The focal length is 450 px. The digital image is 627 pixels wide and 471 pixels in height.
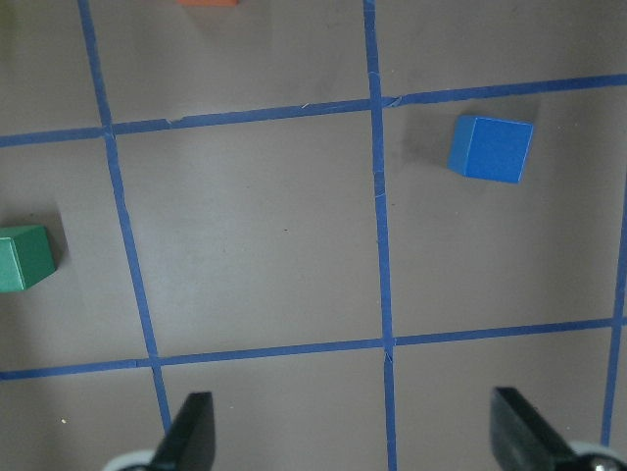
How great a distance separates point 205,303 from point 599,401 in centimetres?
43.7

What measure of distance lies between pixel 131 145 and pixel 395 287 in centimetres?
28.6

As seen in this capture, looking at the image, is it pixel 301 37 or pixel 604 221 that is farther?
pixel 604 221

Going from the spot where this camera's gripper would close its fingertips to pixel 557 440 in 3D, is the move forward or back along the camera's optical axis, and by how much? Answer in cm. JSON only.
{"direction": "back", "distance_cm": 4.7}

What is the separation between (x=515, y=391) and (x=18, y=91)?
1.506ft

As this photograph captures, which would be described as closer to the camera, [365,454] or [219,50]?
[219,50]

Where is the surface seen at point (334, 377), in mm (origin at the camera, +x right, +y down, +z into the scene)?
(16, 154, 482)

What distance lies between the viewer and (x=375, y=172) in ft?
1.393

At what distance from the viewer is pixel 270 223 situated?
1.434ft

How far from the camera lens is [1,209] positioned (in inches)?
17.04

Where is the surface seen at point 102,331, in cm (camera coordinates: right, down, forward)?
(-22.4, 10.2, 46.7)

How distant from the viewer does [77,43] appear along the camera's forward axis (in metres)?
0.394

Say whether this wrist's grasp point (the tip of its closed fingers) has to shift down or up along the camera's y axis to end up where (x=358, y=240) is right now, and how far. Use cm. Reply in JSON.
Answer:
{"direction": "up", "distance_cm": 5.2}

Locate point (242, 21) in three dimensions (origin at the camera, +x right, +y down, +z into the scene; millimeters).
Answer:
(-66, -182, 390)

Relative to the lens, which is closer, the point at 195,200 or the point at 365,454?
the point at 195,200

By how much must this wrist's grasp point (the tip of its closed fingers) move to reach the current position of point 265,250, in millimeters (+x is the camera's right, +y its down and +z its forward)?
(-63, -42, 285)

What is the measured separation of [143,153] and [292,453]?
0.358 meters

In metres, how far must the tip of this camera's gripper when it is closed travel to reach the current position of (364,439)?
0.385

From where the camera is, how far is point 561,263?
17.69 inches

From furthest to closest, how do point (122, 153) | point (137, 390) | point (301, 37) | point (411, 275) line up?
1. point (137, 390)
2. point (411, 275)
3. point (122, 153)
4. point (301, 37)

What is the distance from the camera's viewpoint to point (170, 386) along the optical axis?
1.589ft

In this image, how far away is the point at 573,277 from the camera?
1.487 ft

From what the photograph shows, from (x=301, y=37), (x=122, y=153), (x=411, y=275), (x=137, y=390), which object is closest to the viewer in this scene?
(x=301, y=37)

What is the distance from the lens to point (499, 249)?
445mm

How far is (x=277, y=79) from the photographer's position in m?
0.403

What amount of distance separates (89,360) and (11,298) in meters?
0.100

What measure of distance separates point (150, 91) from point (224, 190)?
109 millimetres
